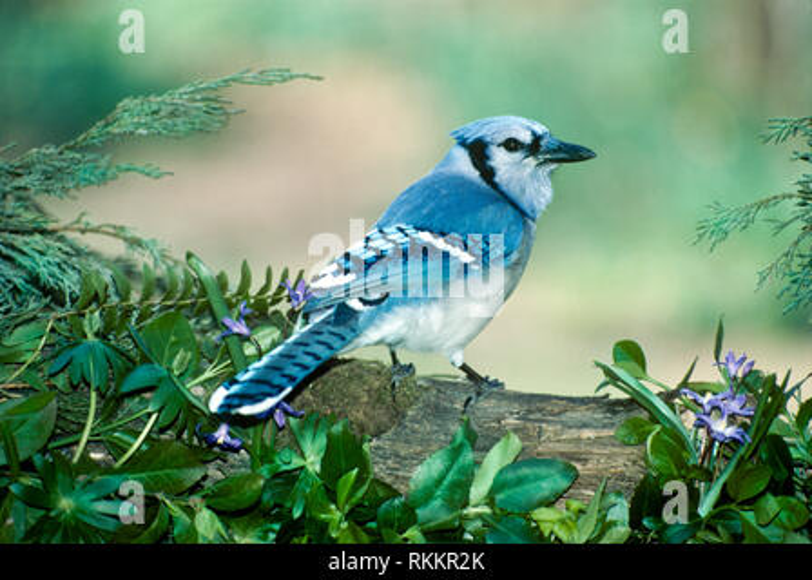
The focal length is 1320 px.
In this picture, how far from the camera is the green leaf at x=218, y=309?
About 69.8 cm
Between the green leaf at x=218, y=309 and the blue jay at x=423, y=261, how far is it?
About 12.9 cm
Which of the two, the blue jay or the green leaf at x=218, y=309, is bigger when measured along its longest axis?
The blue jay
